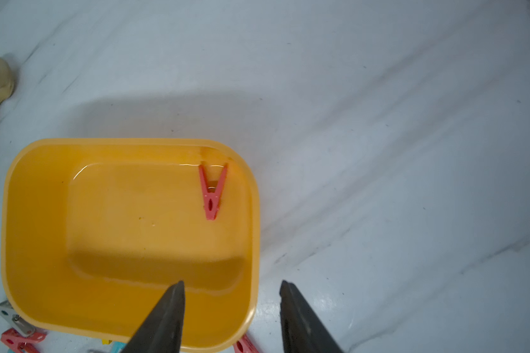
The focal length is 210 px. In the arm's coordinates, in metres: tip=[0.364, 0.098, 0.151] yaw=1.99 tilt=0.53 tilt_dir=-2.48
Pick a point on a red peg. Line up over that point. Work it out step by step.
Red peg: pixel (245, 351)
Going straight down, the gripper lands at: (248, 248)
Offset right in the picture: about -0.008 m
Offset up in the picture: about -0.113 m
Picture right, in the arm's axes = (cos(yaw), sin(yaw)) = (cos(1.99), sin(1.99)) = (-0.407, 0.913)
Picture up, in the arm's axes = (-sin(yaw), cos(yaw)) = (-0.913, -0.407)
Move = offset right * picture right + offset up * picture up = -0.008 * (-0.407, 0.913) + (-0.113) * (-0.913, -0.407) = (0.106, 0.039) m
New position = tip + move = (0.364, 0.098) + (0.106, 0.039) = (0.470, 0.137) m
Distance to move = sqrt(0.106^2 + 0.039^2) = 0.113 m
Lined up before the move (within 0.02 m)? 0.113 >= 0.02, so no
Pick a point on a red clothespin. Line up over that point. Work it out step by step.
Red clothespin: pixel (19, 344)
Going straight down, the gripper lands at: (248, 248)
Offset right in the picture: about -0.289 m
Offset up in the picture: about -0.137 m
Picture right, in the arm's axes = (cos(yaw), sin(yaw)) = (cos(1.99), sin(1.99)) = (-0.407, 0.913)
Picture up, in the arm's axes = (-sin(yaw), cos(yaw)) = (-0.913, -0.407)
Move = offset right * picture right + offset up * picture up = -0.289 * (-0.407, 0.913) + (-0.137) * (-0.913, -0.407) = (0.243, -0.208) m
New position = tip + move = (0.364, 0.098) + (0.243, -0.208) = (0.607, -0.110) m
Distance to move = sqrt(0.243^2 + (-0.208)^2) = 0.320 m
Lined up before the move (within 0.02 m)? 0.320 >= 0.02, so no
